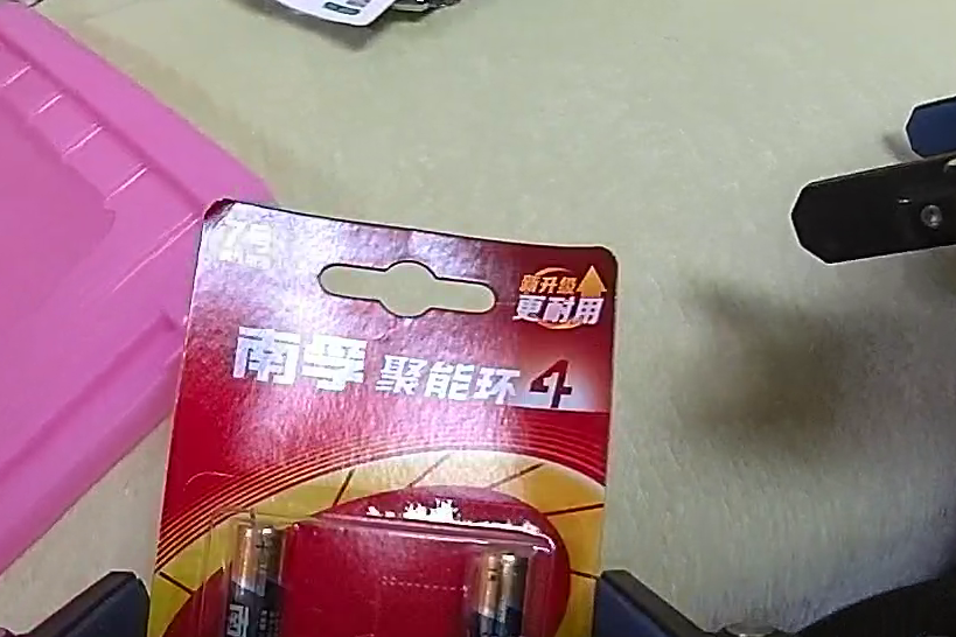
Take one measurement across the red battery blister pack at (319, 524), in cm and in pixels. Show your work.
Physical size ≈ 7.7 cm
Opposite edges: (163, 505), (600, 559)
Size in the image = √((600 − 163)² + (559 − 505)²) = 440 px
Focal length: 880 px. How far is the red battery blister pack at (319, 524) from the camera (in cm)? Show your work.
Depth = focal length × physical size ÷ size in the image = 880 × 7.7 ÷ 440 = 15.4 cm
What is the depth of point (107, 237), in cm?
24.8
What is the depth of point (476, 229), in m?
0.24
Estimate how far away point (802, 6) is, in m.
0.27
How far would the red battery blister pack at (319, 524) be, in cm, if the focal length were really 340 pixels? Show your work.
Depth = focal length × physical size ÷ size in the image = 340 × 7.7 ÷ 440 = 6.0 cm
